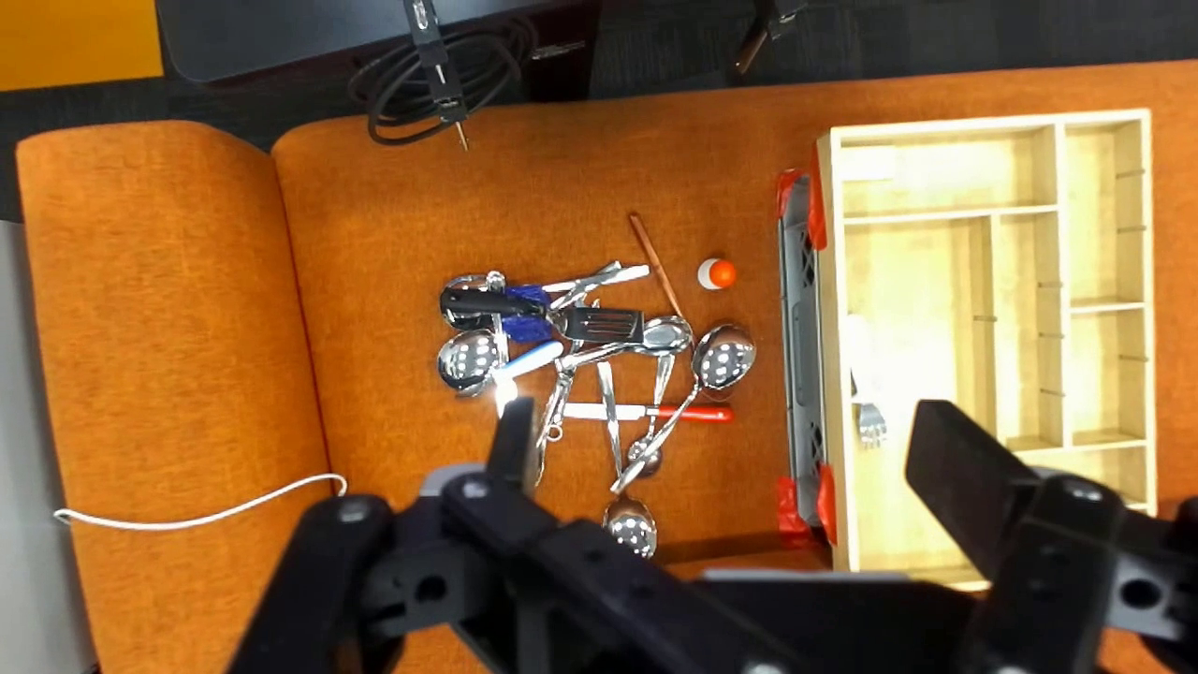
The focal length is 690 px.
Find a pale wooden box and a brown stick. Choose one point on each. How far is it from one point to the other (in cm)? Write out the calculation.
Pale wooden box: pixel (987, 256), depth ≈ 65.0 cm
Brown stick: pixel (634, 218), depth ≈ 76.0 cm
Gap in the image plane ≈ 33.4 cm
Depth gap = 76.0 − 65.0 = 11.0 cm
Straight-line distance = √(gap in the image plane² + depth gap²) = √(33.4² + 11.0²) = 35.2 cm
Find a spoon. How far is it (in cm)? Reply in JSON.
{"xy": [725, 352], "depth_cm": 76.2}
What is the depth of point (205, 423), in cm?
65.7
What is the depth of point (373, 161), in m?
0.77
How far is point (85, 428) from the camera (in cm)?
63.5
